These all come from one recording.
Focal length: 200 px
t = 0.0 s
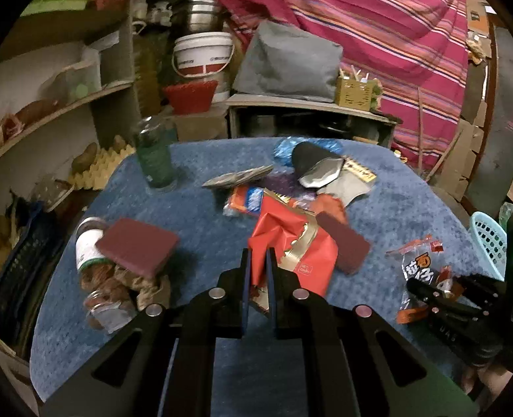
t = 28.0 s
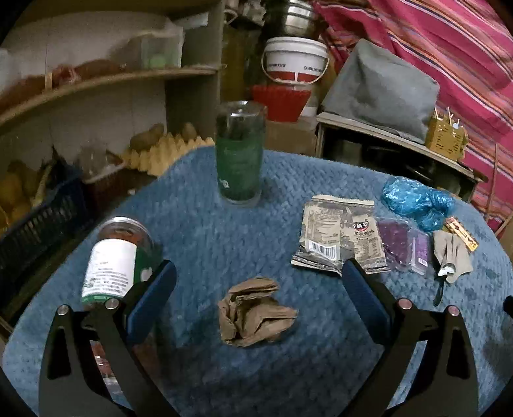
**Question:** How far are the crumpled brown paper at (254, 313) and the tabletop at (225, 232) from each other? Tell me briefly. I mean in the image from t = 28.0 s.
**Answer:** Close to 12.0 cm.

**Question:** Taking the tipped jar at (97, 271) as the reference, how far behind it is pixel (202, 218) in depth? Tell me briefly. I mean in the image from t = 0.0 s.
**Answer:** Around 13.1 cm, I think.

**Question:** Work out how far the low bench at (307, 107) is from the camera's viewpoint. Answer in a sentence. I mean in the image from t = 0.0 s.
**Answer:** The low bench at (307, 107) sits about 70.2 cm away.

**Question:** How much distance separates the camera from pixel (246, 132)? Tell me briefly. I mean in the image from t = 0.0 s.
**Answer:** Around 90.8 cm.

